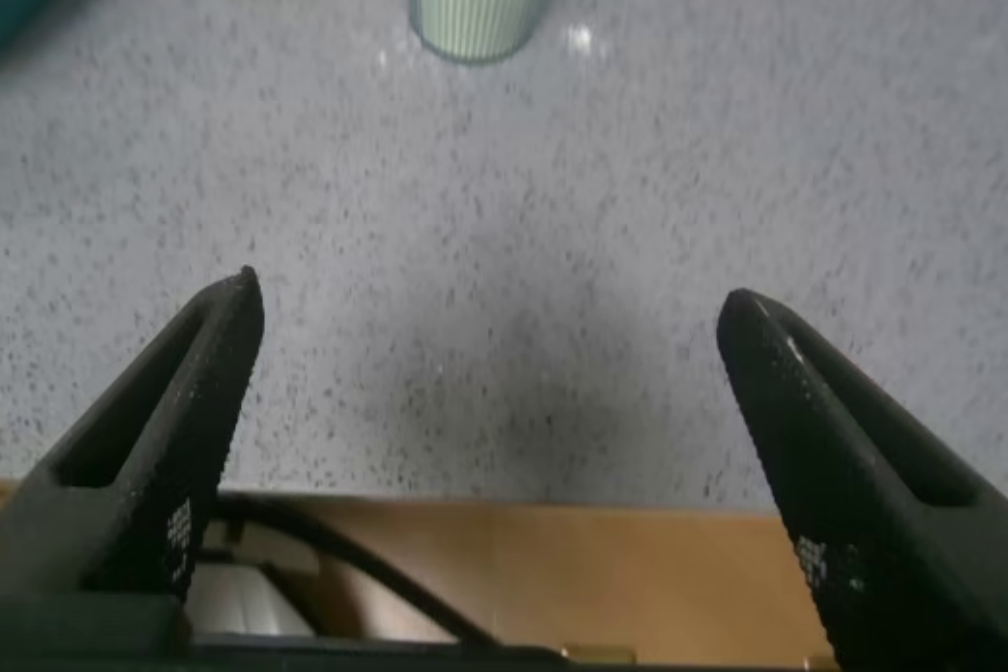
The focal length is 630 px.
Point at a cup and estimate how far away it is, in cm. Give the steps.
Location: (481, 12)
Edge pixels: (410, 21), (537, 21)
Size in the image = 537 - 410 = 127 px
Real size: about 6.7 cm
Distance from the camera = focal length * real size / size in the image = 630 * 6.7 / 127 = 33.2 cm
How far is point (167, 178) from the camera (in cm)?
31.5
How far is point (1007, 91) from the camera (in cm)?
34.2
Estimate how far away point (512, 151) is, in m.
0.32
